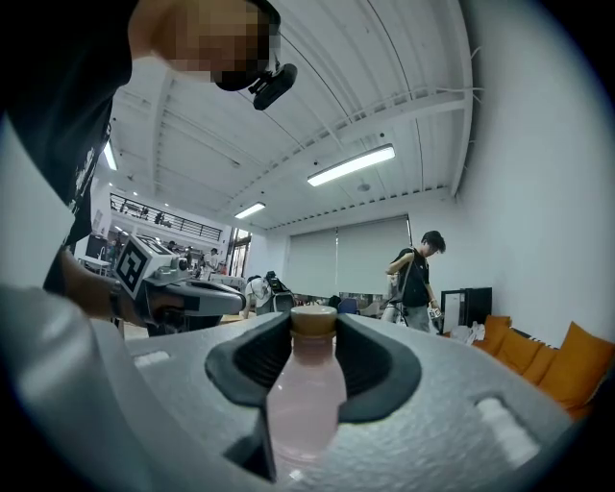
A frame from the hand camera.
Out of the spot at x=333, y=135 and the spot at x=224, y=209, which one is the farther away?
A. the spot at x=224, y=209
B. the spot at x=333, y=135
A
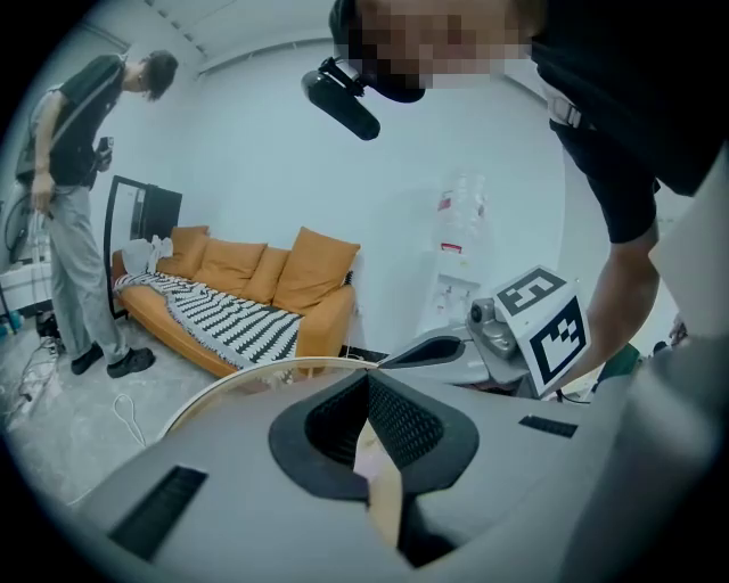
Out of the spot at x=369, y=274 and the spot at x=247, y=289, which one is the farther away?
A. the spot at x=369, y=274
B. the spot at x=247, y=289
A
